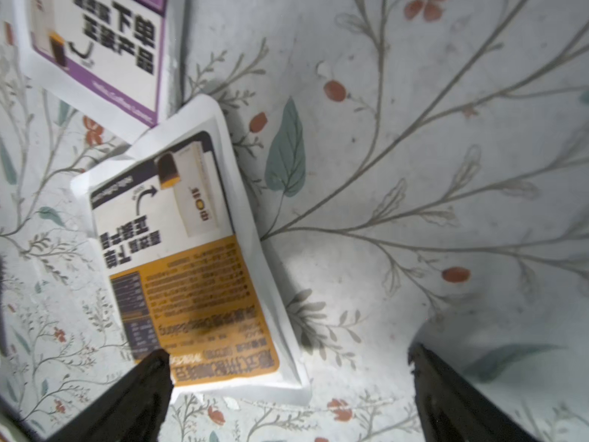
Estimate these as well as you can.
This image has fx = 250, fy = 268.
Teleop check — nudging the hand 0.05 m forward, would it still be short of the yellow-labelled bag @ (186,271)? No
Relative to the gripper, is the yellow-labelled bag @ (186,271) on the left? Yes
